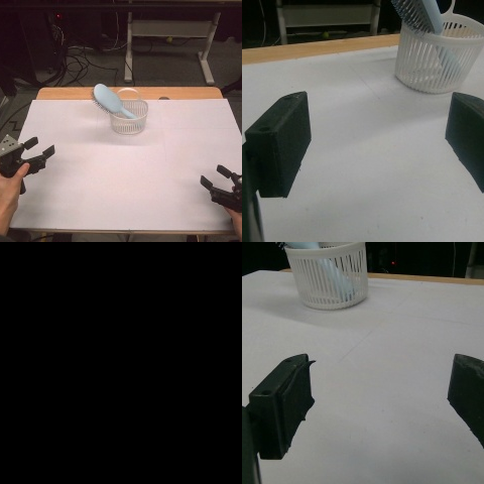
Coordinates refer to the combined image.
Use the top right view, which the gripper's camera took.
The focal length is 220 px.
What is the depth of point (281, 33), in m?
1.528
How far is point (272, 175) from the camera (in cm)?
7.7
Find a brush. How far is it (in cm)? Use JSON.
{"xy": [422, 12], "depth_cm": 26.5}
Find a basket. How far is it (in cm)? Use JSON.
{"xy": [439, 58], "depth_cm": 30.6}
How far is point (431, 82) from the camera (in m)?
0.334
